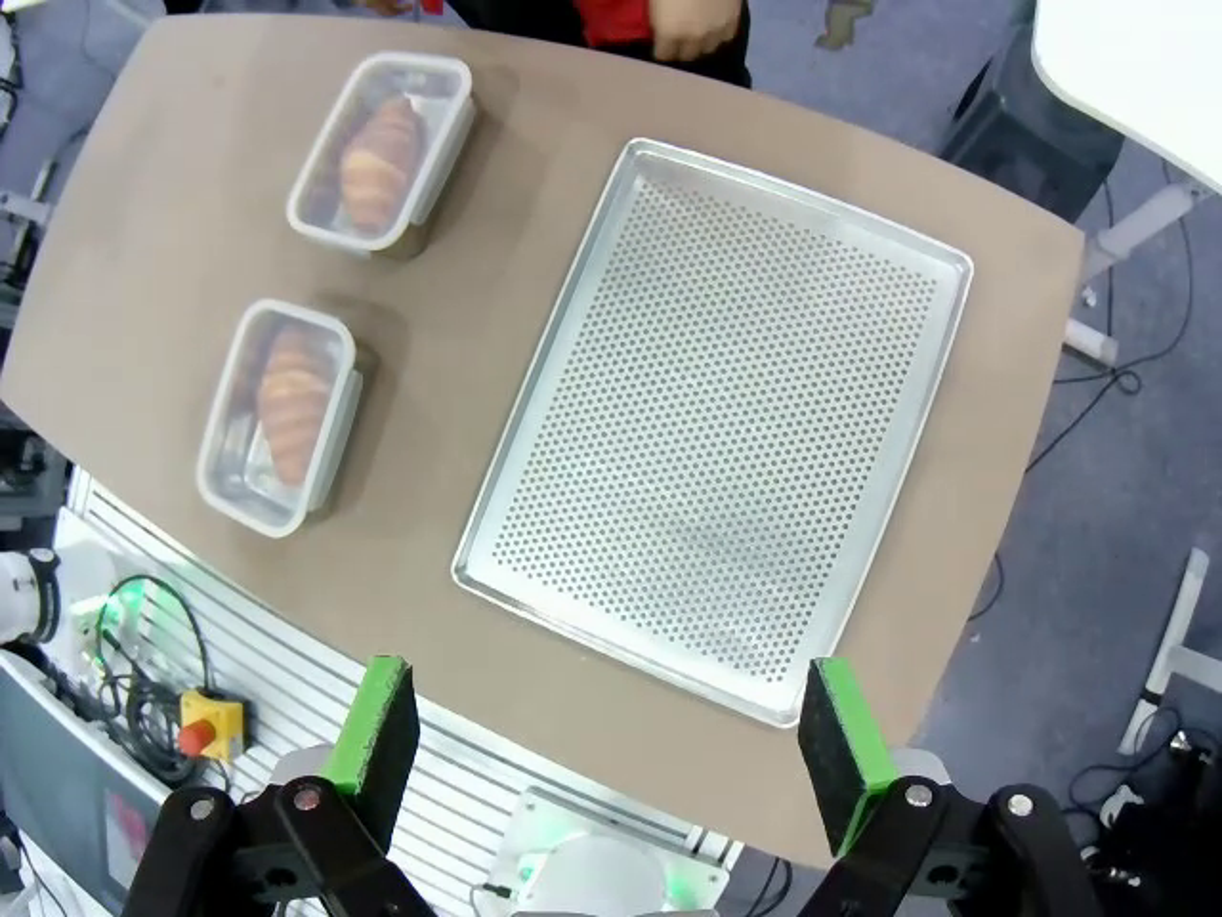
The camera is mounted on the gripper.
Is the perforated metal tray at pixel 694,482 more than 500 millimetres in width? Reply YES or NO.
NO
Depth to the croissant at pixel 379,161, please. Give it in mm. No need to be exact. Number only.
575
